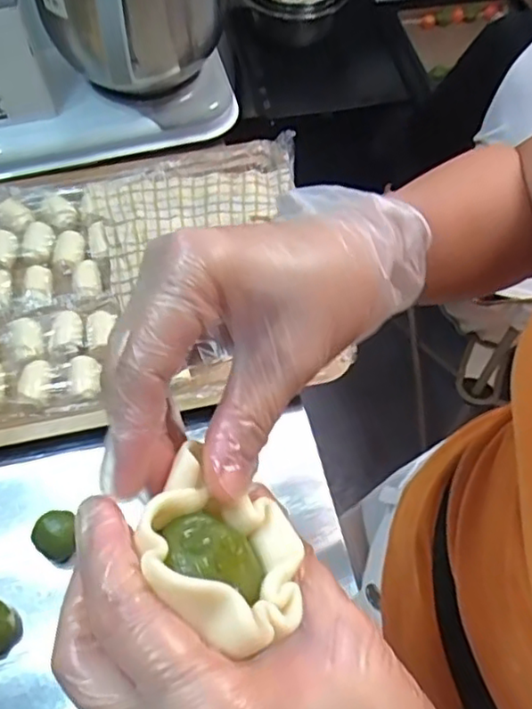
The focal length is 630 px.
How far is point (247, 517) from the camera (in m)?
0.163
